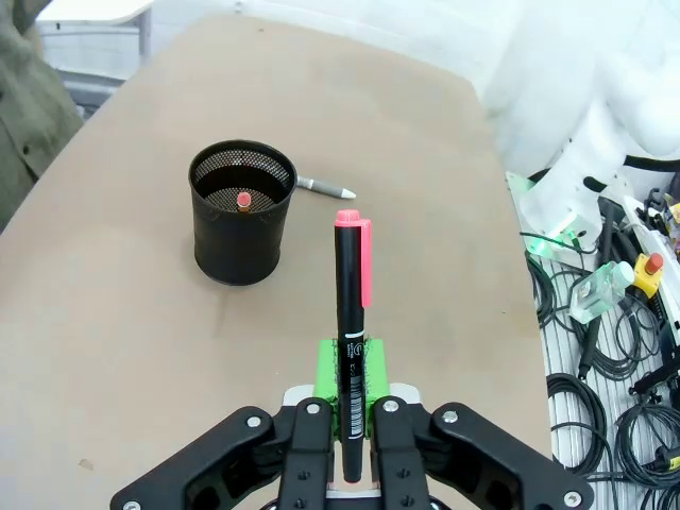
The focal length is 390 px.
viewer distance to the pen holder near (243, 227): 26.8 cm
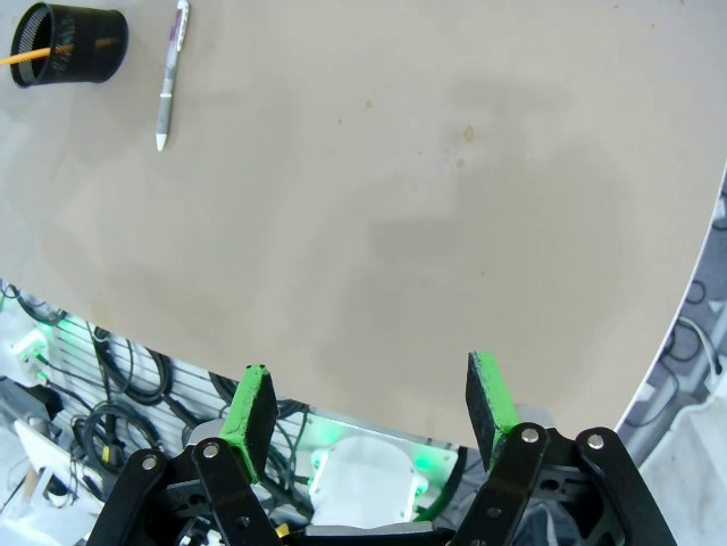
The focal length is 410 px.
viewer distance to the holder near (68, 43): 24.1 cm
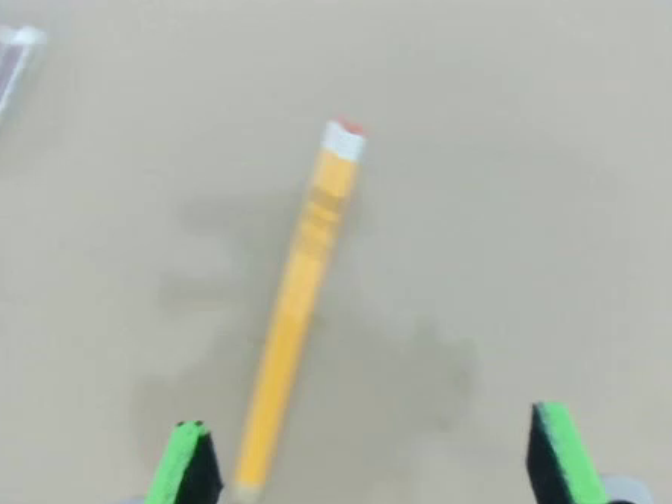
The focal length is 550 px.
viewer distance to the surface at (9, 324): 21.9 cm
